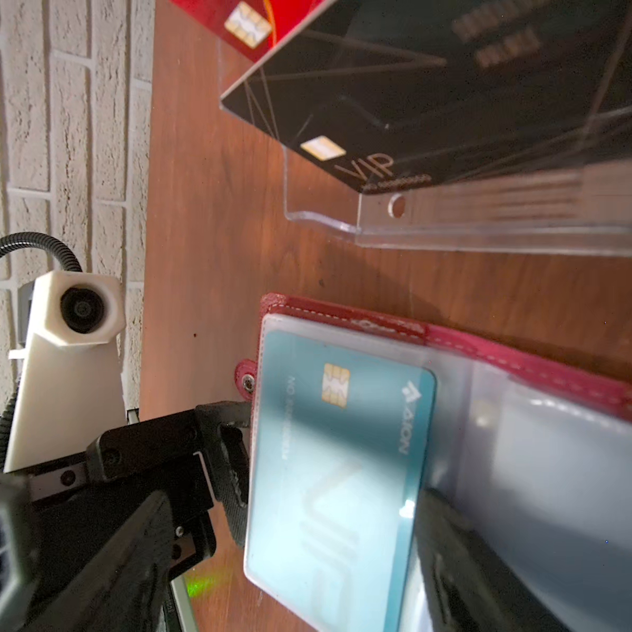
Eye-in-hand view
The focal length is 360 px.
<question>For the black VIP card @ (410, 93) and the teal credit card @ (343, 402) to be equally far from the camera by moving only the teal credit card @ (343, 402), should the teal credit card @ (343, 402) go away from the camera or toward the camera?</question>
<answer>toward the camera</answer>
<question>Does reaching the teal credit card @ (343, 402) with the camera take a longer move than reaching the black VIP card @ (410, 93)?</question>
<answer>yes</answer>
